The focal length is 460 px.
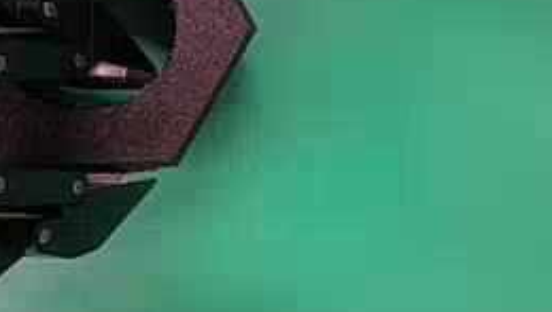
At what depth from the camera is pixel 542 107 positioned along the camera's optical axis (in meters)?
0.281

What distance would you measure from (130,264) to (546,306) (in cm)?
26.6

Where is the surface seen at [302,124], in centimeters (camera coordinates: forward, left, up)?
(27.9, -1.7, 1.9)

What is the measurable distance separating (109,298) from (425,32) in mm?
244

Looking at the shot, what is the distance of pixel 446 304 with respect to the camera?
11.52 inches

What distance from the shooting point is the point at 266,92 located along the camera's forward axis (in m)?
0.277

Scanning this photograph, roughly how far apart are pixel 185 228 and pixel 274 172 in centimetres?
6.1

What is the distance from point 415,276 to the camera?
29.1 cm

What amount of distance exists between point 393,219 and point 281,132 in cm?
9.0

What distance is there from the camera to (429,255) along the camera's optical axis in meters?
0.290

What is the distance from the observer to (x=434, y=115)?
0.924 feet

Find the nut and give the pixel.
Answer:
(209, 26)

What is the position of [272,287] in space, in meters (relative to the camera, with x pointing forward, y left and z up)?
(0.288, 0.001, -0.080)

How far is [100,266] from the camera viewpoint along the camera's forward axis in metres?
0.277

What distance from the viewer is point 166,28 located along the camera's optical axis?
24.9 cm
